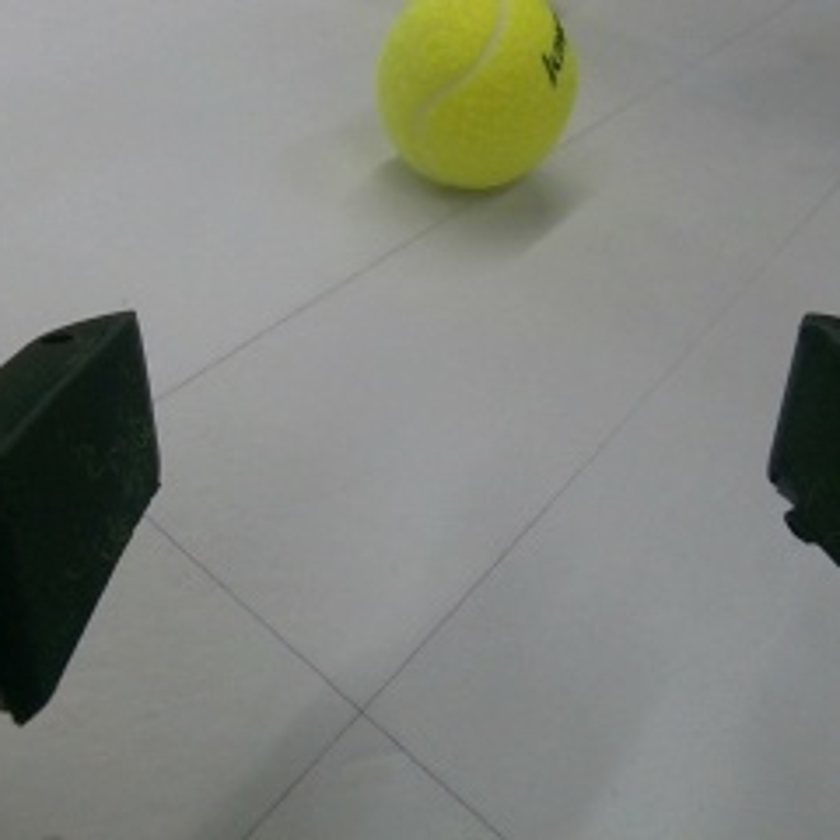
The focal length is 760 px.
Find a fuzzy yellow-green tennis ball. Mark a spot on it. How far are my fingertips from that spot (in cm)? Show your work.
Where the fingertips would meet: pixel (449, 386), depth: about 10.8 cm
Fuzzy yellow-green tennis ball: pixel (474, 78), depth: about 22.7 cm
Forward = object depth - fingertip depth = 22.7 - 10.8 = 11.9 cm
Right of the fingertips: about 1.3 cm
Down from the fingertips: about -9.7 cm
Distance = sqrt(forward^2 + right^2 + down^2) = sqrt(11.9^2 + 1.3^2 + (-9.7)^2) = 15.4 cm
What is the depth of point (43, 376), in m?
0.082
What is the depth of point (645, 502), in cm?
17.8
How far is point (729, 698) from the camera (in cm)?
14.5
